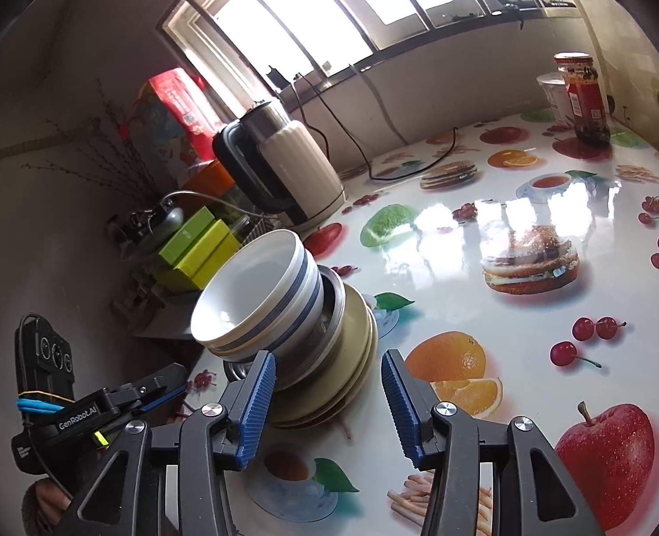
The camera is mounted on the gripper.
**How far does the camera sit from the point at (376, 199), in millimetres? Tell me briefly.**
In camera coordinates, the point at (376, 199) has a depth of 433 mm.

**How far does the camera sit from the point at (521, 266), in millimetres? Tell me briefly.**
In camera coordinates, the point at (521, 266) has a depth of 192 mm.

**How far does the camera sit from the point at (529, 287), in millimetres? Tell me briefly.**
In camera coordinates, the point at (529, 287) has a depth of 174 mm.

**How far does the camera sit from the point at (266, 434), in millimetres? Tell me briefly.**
In camera coordinates, the point at (266, 434) has a depth of 214 mm.

